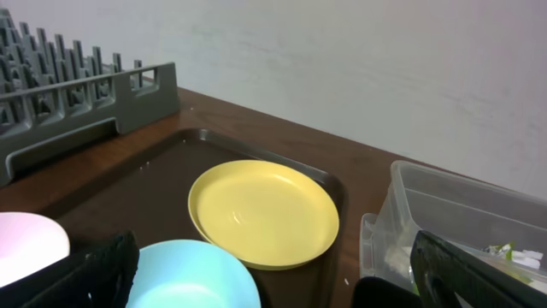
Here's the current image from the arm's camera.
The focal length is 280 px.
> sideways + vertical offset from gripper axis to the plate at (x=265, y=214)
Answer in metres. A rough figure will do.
In the end effector's frame, pointing the fingers straight at the plate at (x=265, y=214) calls for a shift of 0.01 meters left and 0.15 meters down.
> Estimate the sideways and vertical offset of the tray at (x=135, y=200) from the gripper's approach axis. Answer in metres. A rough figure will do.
The alignment correction needed for the tray at (x=135, y=200) in the gripper frame is 0.16 meters left and 0.12 meters down.
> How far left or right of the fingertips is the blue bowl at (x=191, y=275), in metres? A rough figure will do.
To line the gripper up with the blue bowl, it needs to move 0.07 meters left.
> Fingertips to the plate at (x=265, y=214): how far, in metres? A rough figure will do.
Measured at the fingertips, my distance to the plate at (x=265, y=214) is 0.26 meters.
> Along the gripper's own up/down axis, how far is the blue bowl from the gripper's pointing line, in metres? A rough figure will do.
In the end effector frame, the vertical misalignment between the approach axis and the blue bowl is 0.13 meters down.
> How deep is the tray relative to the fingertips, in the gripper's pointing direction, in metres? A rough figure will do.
In the pointing direction, the distance still to close between the jaws and the tray is 0.21 meters.
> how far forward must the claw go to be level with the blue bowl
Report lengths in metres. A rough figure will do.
Along where the gripper points, the separation between its tips and the blue bowl is 0.10 meters.
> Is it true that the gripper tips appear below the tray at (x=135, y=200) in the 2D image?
Yes.
